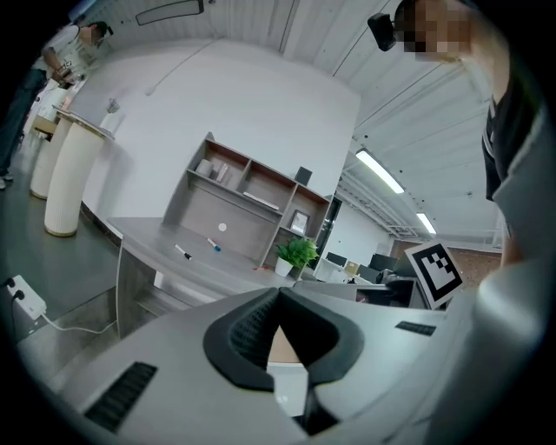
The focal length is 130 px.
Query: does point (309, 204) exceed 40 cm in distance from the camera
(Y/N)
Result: Y.
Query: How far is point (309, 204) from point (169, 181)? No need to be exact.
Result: 98 cm.
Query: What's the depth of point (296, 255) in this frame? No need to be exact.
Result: 70 cm.
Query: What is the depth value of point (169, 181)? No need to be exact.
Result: 74 cm.
